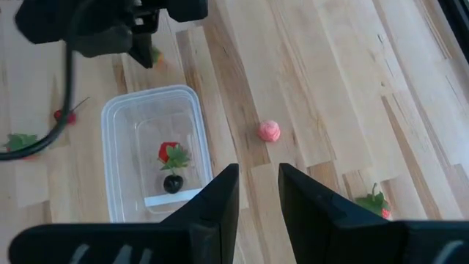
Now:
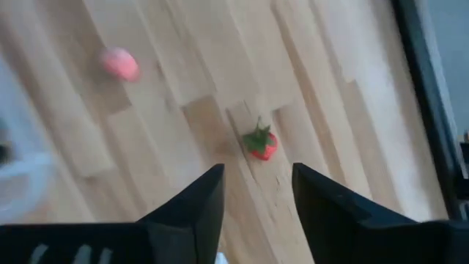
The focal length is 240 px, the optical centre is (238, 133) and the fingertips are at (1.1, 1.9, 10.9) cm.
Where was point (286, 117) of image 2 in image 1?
[393, 188]
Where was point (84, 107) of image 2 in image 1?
[236, 159]
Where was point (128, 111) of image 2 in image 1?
[267, 165]
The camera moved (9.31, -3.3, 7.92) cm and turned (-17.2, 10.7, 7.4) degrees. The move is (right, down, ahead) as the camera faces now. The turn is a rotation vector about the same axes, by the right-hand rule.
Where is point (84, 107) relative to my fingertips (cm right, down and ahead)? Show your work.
In image 1: (236, 159)
Lens distortion: small
With the camera's turn undone = (236, 159) rotated by (17.2, -10.7, -7.4) degrees = (189, 89)
Shift in x = 189 - 84 = 105 px
Pixels from centre = 189 - 238 = -49 px
Depth = (focal length · move right - pixels from centre · move ahead) / shift = (240 · 9.31 - (-49) · 7.92) / 105 = (2234.4 - (-388.08)) / 105 = 2622.48 / 105 = 25.0 cm
Right of the camera ≈ -16.3 cm
Down from the camera ≈ -2.7 cm
Offset = (right, down, depth) - fingertips = (-16.3, -2.7, 25.0) - (1.1, 1.9, 10.9) = (-17.4, -4.6, 14.1) cm
Would closing now pinch that exact spot? no
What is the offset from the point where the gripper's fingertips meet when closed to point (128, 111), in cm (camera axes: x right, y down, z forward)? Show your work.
In image 1: (267, 165)
Lens distortion: small
With the camera's turn undone = (267, 165) rotated by (17.2, -10.7, -7.4) degrees = (221, 91)
Shift in x = 221 - 128 = 93 px
Pixels from centre = 221 - 238 = -17 px
Depth = (focal length · move right - pixels from centre · move ahead) / shift = (240 · 9.31 - (-17) · 7.92) / 93 = (2234.4 - (-134.64)) / 93 = 2369.04 / 93 = 25.5 cm
Right of the camera ≈ -11.8 cm
Down from the camera ≈ -2.4 cm
Offset = (right, down, depth) - fingertips = (-11.8, -2.4, 25.5) - (1.1, 1.9, 10.9) = (-12.9, -4.3, 14.6) cm
Would closing now pinch that exact spot? no
